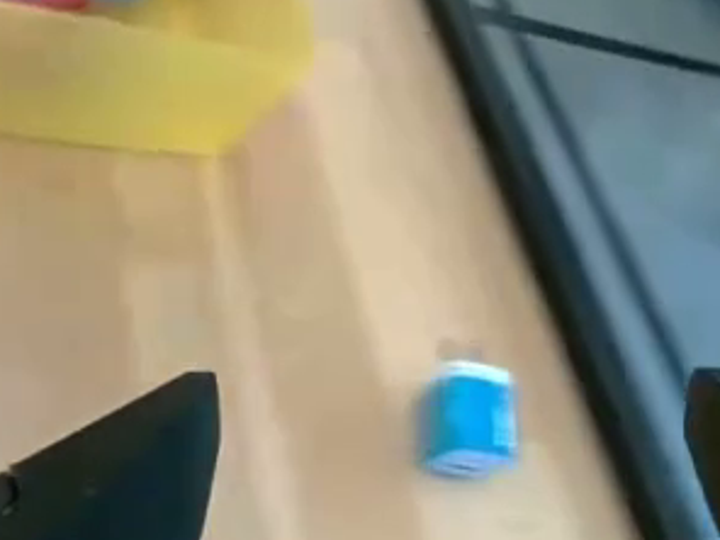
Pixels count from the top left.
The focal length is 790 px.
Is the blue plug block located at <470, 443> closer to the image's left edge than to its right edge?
no

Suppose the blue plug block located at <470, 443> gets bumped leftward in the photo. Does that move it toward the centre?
yes

